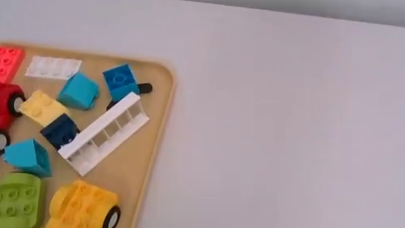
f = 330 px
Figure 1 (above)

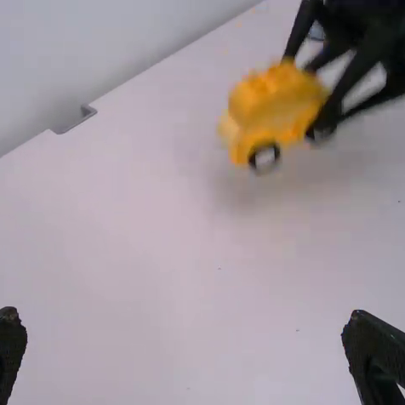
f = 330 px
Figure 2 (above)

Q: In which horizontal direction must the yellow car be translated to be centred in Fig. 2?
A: Left
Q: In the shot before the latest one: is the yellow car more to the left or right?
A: Left
